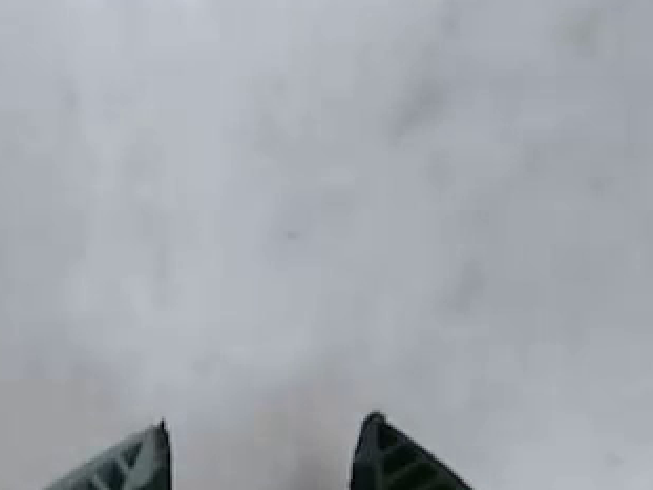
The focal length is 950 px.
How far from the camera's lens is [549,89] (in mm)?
147

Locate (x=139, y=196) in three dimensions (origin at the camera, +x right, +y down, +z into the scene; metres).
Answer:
(-0.031, -0.008, 0.154)

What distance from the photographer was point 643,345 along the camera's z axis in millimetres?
136

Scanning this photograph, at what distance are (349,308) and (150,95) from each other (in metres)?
0.049

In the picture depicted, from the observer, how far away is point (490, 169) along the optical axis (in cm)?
14.5

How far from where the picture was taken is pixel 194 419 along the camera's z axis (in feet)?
0.472

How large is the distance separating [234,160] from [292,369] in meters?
0.035

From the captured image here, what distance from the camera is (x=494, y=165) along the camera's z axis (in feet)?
0.477

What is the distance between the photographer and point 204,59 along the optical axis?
0.515 feet

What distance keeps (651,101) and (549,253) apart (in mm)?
26

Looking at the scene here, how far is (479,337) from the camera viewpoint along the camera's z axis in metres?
0.140

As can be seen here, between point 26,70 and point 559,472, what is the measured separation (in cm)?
10.8

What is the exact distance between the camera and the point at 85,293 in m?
0.151

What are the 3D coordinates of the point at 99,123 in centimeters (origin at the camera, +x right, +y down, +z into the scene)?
(-3.8, -2.1, 15.8)

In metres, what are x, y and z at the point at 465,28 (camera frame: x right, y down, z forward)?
(0.021, -0.033, 0.151)

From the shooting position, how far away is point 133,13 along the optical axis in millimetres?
161
